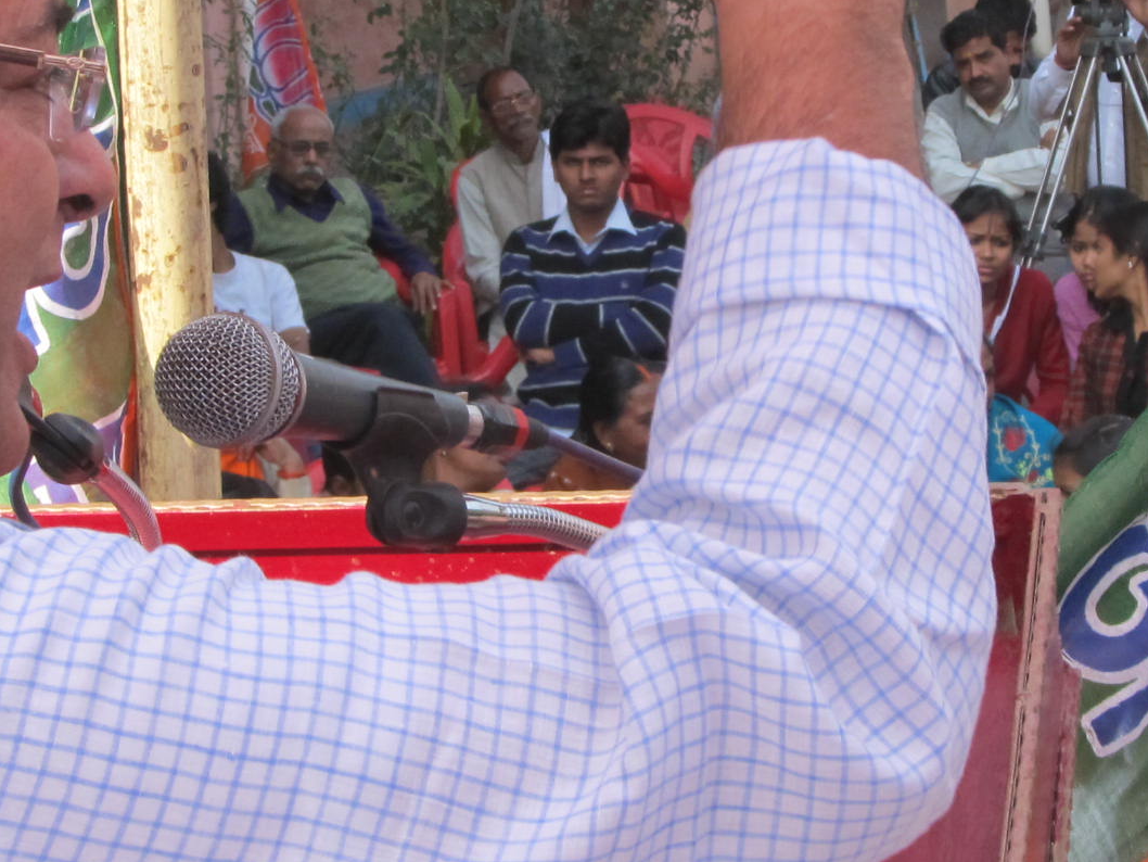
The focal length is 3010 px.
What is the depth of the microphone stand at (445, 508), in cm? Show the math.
Edges: (395, 389), (570, 550)
True size parallel to the image plane ~ 13.3 cm
Size in the image = sqrt((570 - 395)**2 + (550 - 389)**2) = 238 px
Distance from the camera = focal length * true size / size in the image = 3010 * 13.3 / 238 = 168.2 cm
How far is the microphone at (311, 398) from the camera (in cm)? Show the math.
Edges: (181, 431), (556, 433)
True size parallel to the image plane ~ 22.5 cm
Size in the image = sqrt((556 - 181)**2 + (433 - 431)**2) = 375 px
Distance from the camera = focal length * true size / size in the image = 3010 * 22.5 / 375 = 180.6 cm
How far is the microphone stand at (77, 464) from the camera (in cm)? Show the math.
Edges: (20, 394), (157, 547)
True size parallel to the image plane ~ 11.1 cm
Size in the image = sqrt((157 - 20)**2 + (547 - 394)**2) = 205 px
Distance from the camera = focal length * true size / size in the image = 3010 * 11.1 / 205 = 163.0 cm
